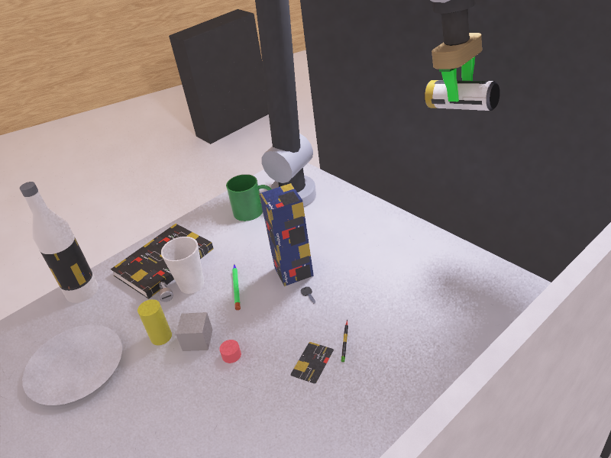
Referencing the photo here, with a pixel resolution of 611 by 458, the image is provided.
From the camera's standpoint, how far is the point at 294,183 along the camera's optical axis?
1434 millimetres

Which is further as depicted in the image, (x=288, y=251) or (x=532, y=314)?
(x=288, y=251)

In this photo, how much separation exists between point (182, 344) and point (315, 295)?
29.7 cm

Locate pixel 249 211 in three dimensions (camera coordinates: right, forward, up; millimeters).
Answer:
(-144, 1423, 46)

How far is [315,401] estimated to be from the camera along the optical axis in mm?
1002

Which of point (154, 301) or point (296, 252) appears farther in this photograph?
point (296, 252)

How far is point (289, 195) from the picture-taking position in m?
1.137

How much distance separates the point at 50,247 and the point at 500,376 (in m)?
0.989

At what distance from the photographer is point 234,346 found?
42.88 inches

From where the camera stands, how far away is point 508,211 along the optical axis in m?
1.305

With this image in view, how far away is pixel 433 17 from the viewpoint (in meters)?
1.191

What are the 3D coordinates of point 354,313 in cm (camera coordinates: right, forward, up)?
(10.2, 115.3, -17.5)

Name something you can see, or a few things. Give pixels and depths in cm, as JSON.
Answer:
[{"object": "plate", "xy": [72, 365], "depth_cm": 112.8}, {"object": "box", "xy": [287, 233], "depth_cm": 115.5}, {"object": "mug", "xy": [246, 199], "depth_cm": 140.0}, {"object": "card", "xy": [311, 362], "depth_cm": 106.7}]

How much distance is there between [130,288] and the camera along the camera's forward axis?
1294mm

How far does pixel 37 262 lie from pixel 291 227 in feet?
5.667

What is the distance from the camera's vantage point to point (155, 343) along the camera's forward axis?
114.4 cm

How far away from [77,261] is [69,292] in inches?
3.36

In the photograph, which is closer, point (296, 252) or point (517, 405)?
point (517, 405)
